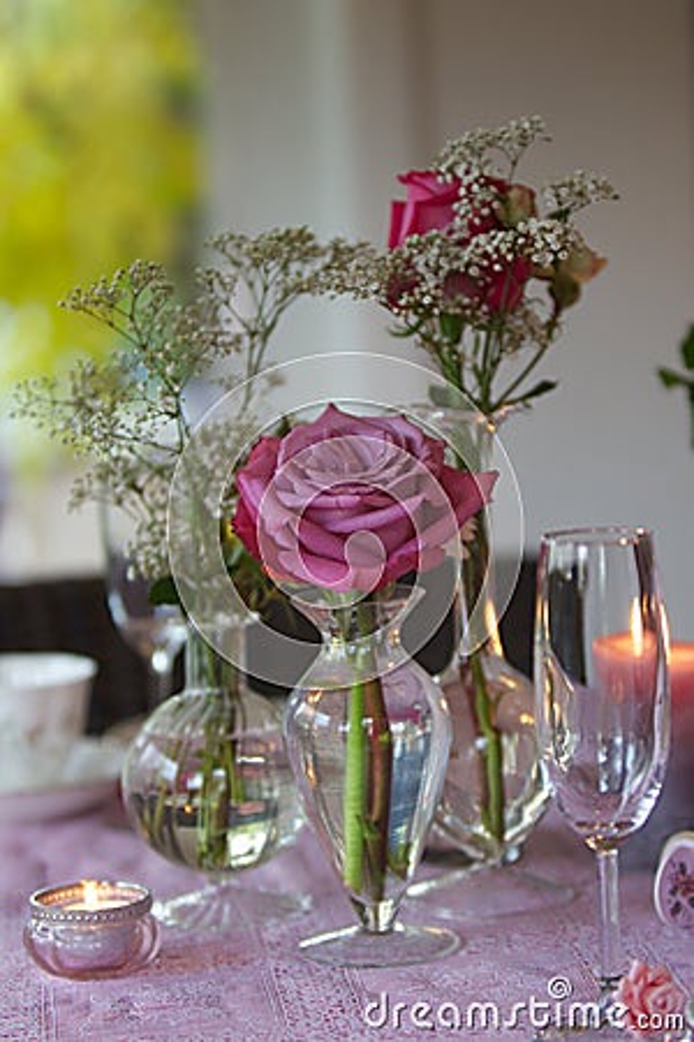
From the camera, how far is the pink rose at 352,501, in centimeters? 104.6 cm
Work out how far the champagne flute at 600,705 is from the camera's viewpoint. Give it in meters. 1.025 m
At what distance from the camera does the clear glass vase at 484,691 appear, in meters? 1.210 m
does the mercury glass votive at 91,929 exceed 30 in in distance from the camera yes
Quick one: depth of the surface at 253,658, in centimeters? 115.4 cm
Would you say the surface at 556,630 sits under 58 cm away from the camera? no
